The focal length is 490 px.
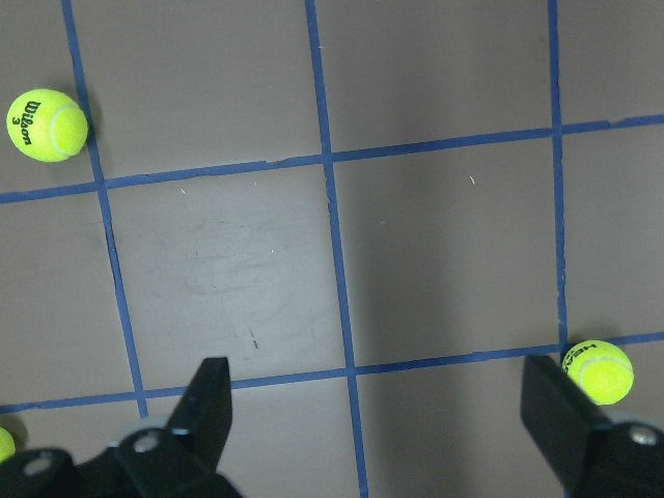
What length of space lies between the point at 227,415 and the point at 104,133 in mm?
446

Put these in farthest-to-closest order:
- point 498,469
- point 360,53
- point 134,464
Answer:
point 498,469 → point 360,53 → point 134,464

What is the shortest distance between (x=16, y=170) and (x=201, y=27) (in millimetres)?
244

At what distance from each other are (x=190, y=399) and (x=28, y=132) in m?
0.432

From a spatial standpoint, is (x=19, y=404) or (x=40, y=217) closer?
(x=40, y=217)

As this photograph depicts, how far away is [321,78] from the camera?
492 mm

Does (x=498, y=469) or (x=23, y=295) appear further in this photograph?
(x=498, y=469)

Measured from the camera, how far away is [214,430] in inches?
4.99

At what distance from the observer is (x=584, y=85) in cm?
49.7

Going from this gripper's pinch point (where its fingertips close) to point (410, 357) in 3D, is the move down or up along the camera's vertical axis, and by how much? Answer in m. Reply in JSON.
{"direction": "down", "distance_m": 0.085}

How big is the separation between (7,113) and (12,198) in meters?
0.087

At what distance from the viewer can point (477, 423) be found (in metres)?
0.561

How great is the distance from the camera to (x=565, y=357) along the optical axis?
0.526m

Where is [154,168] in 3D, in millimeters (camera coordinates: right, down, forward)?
(-194, -82, 505)

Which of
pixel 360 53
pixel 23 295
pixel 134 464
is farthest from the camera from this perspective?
pixel 23 295

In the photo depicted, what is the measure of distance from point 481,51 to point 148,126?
1.139ft

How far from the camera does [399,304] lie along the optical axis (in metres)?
0.535

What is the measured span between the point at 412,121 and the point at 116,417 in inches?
18.32

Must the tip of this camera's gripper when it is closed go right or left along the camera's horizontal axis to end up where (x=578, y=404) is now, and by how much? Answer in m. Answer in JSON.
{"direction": "right", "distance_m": 0.044}

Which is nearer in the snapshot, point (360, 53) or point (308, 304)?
point (360, 53)

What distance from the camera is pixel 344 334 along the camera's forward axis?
540 millimetres

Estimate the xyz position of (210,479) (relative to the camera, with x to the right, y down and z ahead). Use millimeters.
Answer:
(-22, 39, 81)

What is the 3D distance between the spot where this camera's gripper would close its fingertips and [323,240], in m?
0.366

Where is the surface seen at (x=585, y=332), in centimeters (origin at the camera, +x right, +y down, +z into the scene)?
(27.5, 9.6, 54.3)

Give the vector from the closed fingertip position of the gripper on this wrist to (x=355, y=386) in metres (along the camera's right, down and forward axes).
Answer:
(0.005, 0.119, 0.392)

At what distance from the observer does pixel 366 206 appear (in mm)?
515

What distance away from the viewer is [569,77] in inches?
19.49
